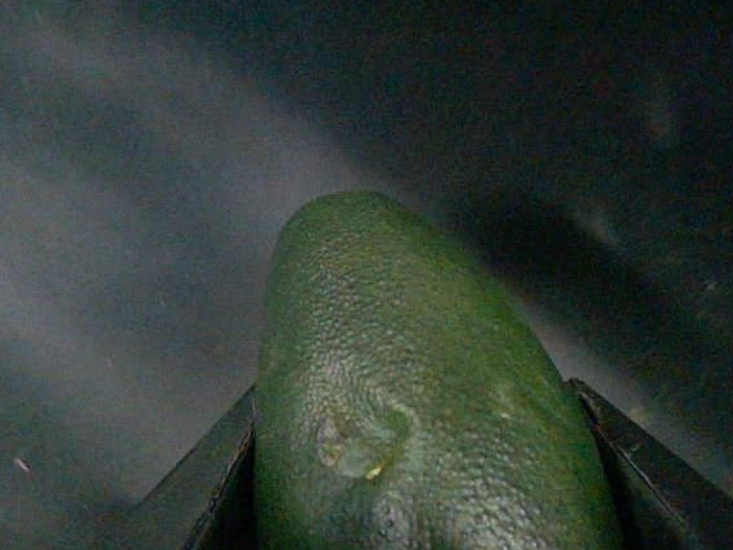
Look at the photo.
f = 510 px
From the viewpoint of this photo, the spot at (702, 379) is 14.6 centimeters away.
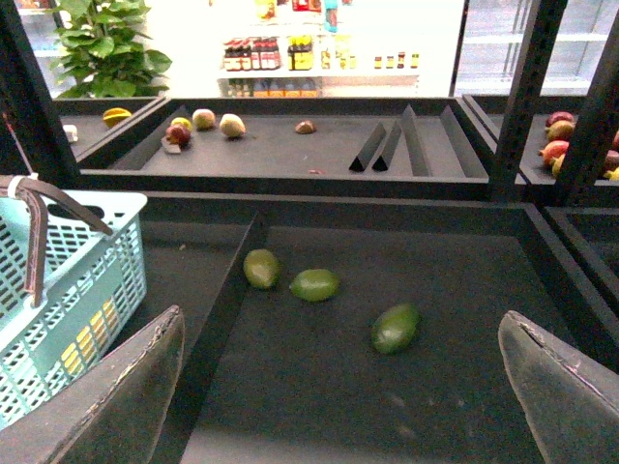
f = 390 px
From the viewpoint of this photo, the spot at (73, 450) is 6.0 centimeters away.
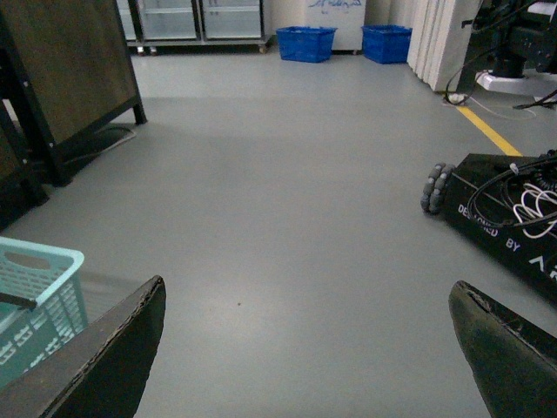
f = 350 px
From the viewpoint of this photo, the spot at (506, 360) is 7.8 centimeters away.
